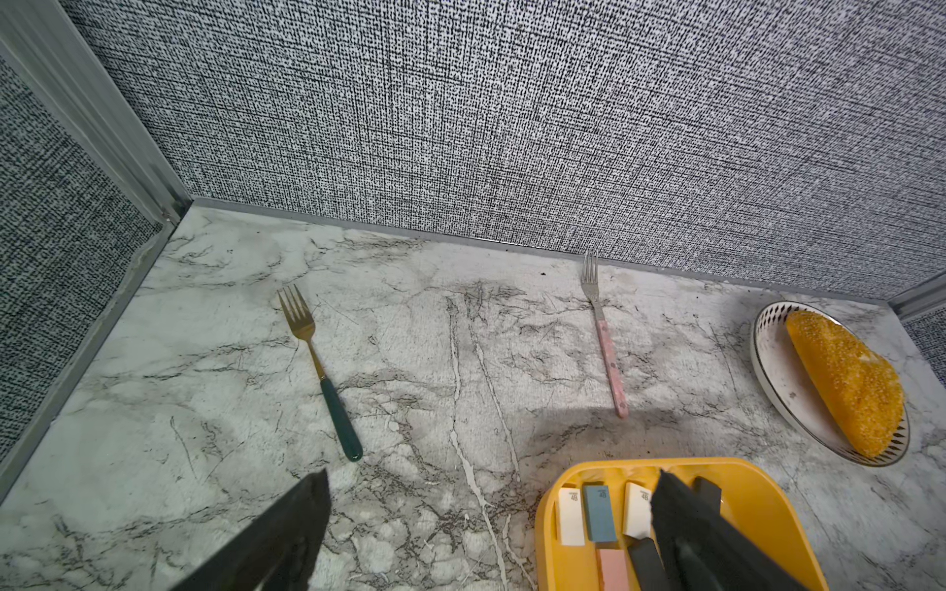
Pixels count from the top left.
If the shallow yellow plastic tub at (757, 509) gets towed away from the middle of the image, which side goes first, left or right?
Right.
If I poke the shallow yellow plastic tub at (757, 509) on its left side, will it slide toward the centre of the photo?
No.
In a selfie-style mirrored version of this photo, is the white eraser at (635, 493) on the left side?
Yes.
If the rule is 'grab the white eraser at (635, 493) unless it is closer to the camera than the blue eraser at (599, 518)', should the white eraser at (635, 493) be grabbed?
No.
